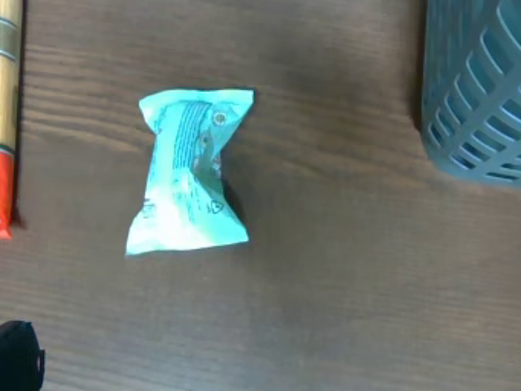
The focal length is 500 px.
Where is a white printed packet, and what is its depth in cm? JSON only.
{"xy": [185, 220], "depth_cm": 32.4}
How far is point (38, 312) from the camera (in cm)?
33.6
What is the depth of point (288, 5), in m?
0.429
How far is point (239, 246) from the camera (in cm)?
36.1
